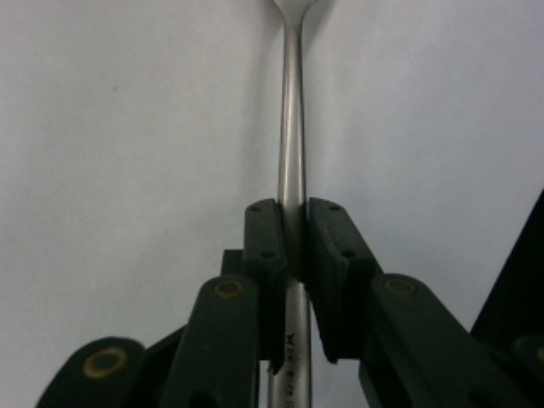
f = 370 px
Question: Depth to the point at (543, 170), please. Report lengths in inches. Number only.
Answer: 4.9

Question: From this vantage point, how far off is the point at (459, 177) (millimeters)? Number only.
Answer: 125

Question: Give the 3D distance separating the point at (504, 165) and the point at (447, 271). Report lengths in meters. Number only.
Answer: 0.040

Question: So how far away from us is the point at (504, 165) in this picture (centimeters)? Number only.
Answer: 12.5

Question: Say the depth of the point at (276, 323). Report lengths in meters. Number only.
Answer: 0.075

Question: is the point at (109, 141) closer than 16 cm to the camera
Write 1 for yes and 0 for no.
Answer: 1

